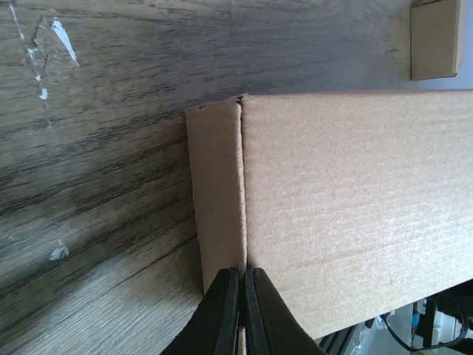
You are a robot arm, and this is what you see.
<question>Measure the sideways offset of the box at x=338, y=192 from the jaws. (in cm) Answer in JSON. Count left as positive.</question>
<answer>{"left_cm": -3.6}</answer>
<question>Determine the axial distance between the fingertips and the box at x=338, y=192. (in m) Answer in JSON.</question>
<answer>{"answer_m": 0.022}</answer>
